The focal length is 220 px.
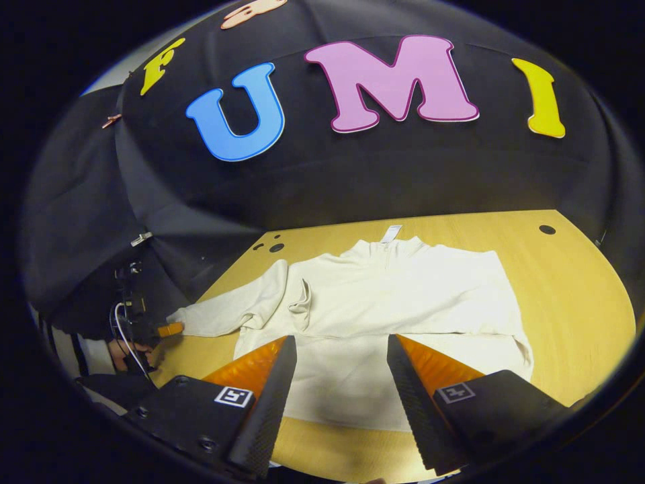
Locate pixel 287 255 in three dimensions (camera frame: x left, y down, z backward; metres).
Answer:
(0.110, 0.046, -0.663)

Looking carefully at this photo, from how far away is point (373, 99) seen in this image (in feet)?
1.263

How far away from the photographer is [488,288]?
0.288m

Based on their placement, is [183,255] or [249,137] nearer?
[249,137]

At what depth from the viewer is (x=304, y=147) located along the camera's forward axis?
0.528 meters

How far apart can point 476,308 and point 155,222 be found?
3.637 ft

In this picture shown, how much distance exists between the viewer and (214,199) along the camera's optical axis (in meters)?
0.721

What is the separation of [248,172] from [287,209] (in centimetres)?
19.2

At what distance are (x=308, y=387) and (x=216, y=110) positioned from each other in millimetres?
741

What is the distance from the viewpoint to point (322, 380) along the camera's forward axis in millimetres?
237

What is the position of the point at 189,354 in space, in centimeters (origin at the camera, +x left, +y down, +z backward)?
(30.4, 27.9, -35.0)

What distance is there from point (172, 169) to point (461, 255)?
3.159 feet

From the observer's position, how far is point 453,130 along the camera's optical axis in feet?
1.263

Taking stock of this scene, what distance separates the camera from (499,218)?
496mm

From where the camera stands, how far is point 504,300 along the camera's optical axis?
0.249 m

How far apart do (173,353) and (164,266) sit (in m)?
0.571

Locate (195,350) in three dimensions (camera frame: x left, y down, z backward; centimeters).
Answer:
(29.0, 26.9, -36.1)

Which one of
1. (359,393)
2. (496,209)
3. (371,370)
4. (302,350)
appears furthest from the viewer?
(496,209)

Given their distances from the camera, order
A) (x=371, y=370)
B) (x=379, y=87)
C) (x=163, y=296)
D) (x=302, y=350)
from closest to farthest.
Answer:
(x=371, y=370), (x=302, y=350), (x=379, y=87), (x=163, y=296)

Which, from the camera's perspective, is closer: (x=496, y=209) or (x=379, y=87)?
(x=379, y=87)

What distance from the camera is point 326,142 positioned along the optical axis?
0.505 meters

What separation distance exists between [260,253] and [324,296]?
0.395 meters

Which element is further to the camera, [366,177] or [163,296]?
[163,296]
